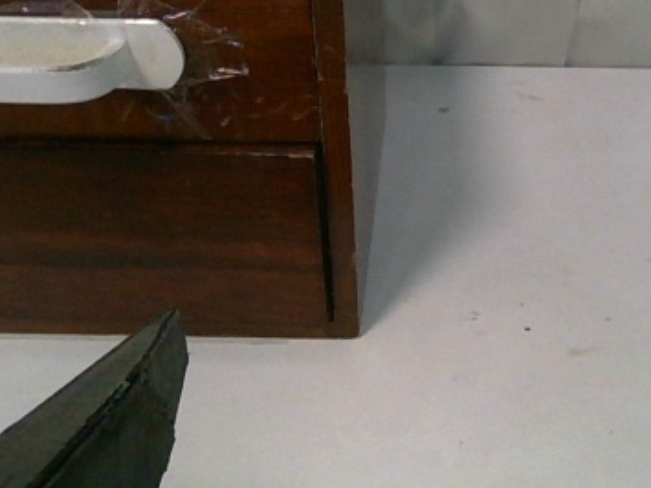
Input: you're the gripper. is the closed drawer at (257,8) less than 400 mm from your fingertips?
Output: yes
